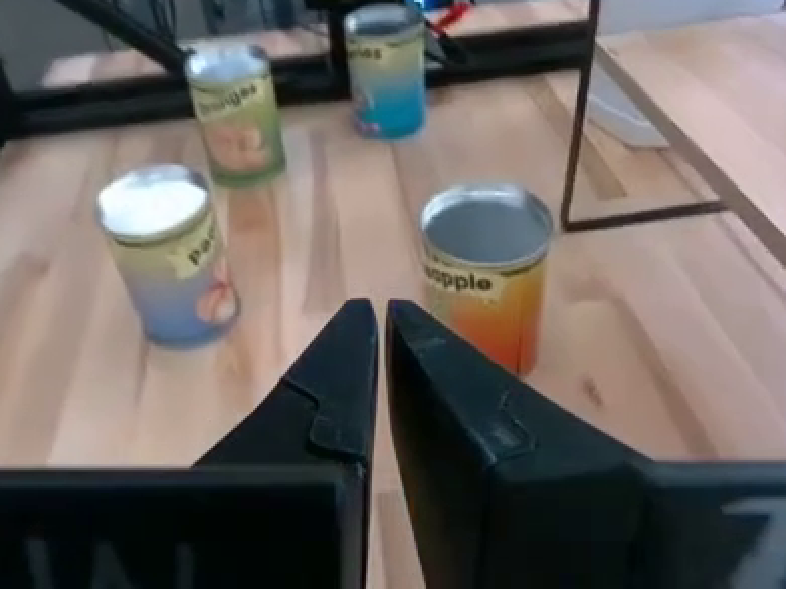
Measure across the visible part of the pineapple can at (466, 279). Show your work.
Real span: about 5.9 cm
Opposite edges: (425, 279), (543, 279)
Span in pixels = 543 - 425 = 118 px
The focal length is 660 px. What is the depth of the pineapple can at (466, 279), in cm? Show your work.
Distance from the camera = focal length * real span / span in pixels = 660 * 5.9 / 118 = 33.0 cm
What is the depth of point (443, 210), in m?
0.354
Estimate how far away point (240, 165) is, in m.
0.539
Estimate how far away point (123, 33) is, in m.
0.599
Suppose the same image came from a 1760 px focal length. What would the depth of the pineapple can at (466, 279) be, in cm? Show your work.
Distance from the camera = focal length * real span / span in pixels = 1760 * 5.9 / 118 = 88.0 cm
